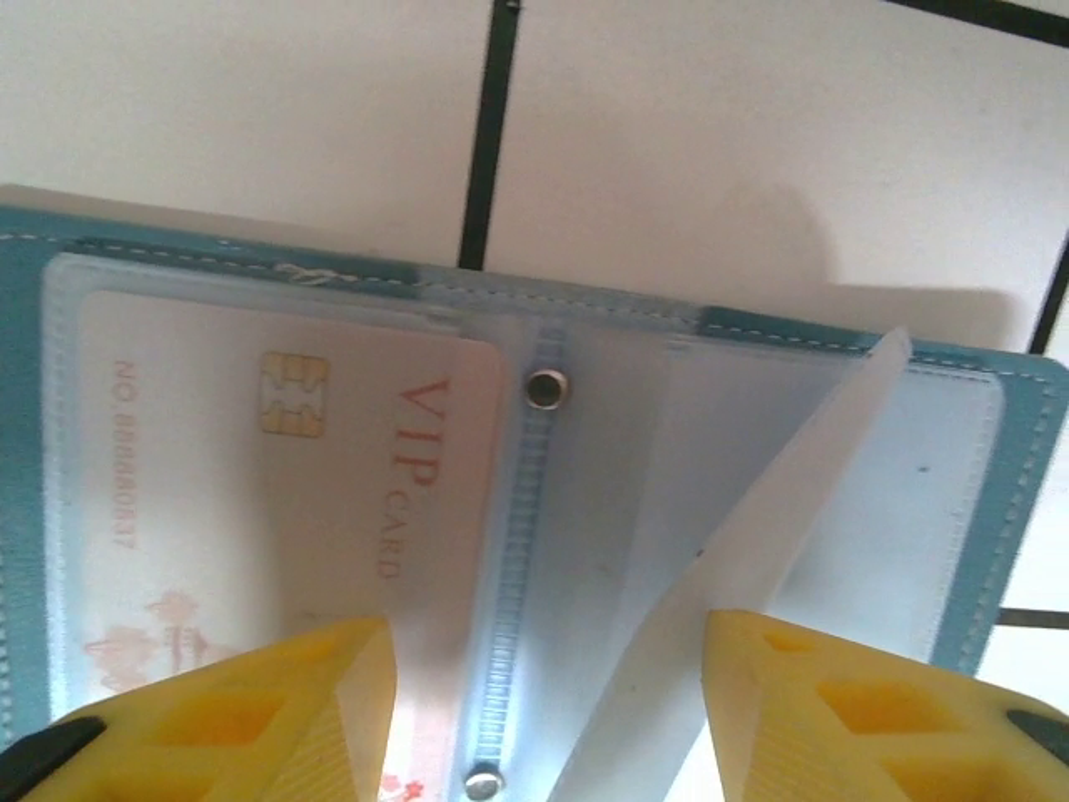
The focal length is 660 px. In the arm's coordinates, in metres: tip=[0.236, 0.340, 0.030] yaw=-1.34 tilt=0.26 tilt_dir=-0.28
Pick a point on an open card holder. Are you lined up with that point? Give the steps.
Open card holder: pixel (1003, 502)
Where the gripper would land: (537, 605)
Error right in the picture ≈ 0.087 m
Error up in the picture ≈ 0.008 m
Picture right, in the arm's axes = (cos(yaw), sin(yaw)) = (cos(-1.34), sin(-1.34)) = (0.229, -0.973)
Picture up, in the arm's axes = (-sin(yaw), cos(yaw)) = (0.973, 0.229)
Move = error right × picture right + error up × picture up = 0.087 × (0.229, -0.973) + 0.008 × (0.973, 0.229) = (0.028, -0.083) m
New position = tip + move = (0.236, 0.340) + (0.028, -0.083) = (0.264, 0.257) m
Distance to move = √(0.028² + (-0.083)²) = 0.088 m
Lined up (within 0.02 m)? 0.088 ≥ 0.02, so no
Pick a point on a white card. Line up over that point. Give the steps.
White card: pixel (284, 502)
Where the gripper would land: (537, 605)
Error right in the picture ≈ -0.036 m
Error up in the picture ≈ 0.020 m
Picture right, in the arm's axes = (cos(yaw), sin(yaw)) = (cos(-1.34), sin(-1.34)) = (0.229, -0.973)
Picture up, in the arm's axes = (-sin(yaw), cos(yaw)) = (0.973, 0.229)
Move = error right × picture right + error up × picture up = -0.036 × (0.229, -0.973) + 0.020 × (0.973, 0.229) = (0.011, 0.040) m
New position = tip + move = (0.236, 0.340) + (0.011, 0.040) = (0.247, 0.380) m
Distance to move = √(0.011² + 0.040²) = 0.041 m
Lined up before the move (within 0.02 m)? 0.041 ≥ 0.02, so no
